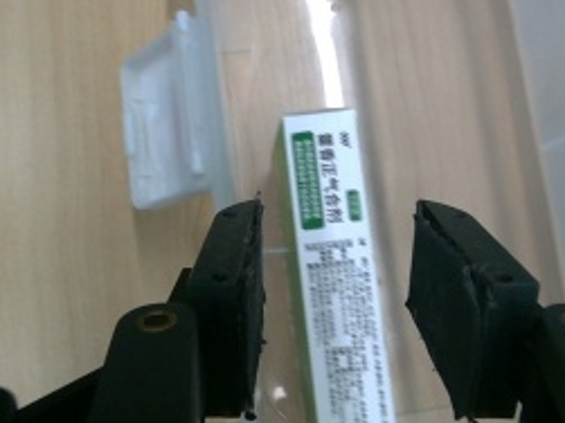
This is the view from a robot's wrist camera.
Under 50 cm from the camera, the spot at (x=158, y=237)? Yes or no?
yes
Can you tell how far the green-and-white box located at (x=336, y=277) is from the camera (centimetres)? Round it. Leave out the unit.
18
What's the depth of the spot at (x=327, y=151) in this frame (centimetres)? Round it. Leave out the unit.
18
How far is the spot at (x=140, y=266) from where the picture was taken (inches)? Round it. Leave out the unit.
10
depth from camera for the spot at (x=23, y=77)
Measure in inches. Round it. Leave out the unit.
11
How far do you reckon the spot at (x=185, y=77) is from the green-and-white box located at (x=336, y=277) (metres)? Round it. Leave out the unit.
0.09
